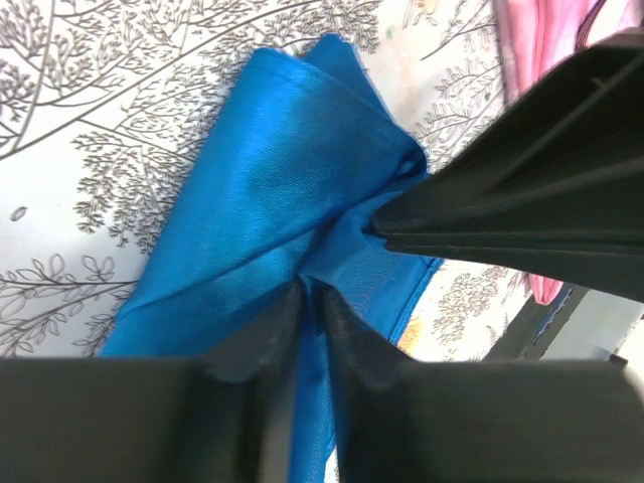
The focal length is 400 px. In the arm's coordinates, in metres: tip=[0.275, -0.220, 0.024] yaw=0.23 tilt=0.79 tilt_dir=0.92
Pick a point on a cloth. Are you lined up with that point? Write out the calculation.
Cloth: at (305, 153)
Going straight down, the gripper lands at: (296, 283)
Error right in the image ≈ -0.012 m (as if seen from straight overhead; perspective puts the point's pixel right of the landing spot)
Error up in the image ≈ 0.055 m
Image right, in the arm's axes = (cos(yaw), sin(yaw)) = (cos(0.23), sin(0.23)) = (0.974, 0.228)
Image up, in the arm's axes = (-sin(yaw), cos(yaw)) = (-0.228, 0.974)
Move = error right · image right + error up · image up = -0.012 · (0.974, 0.228) + 0.055 · (-0.228, 0.974) = (-0.024, 0.051) m
Goal = tip + move = (0.275, -0.220) + (-0.024, 0.051) = (0.251, -0.169) m
Distance to move = √((-0.024)² + 0.051²) = 0.056 m
Lined up (within 0.02 m)? 0.056 ≥ 0.02, so no
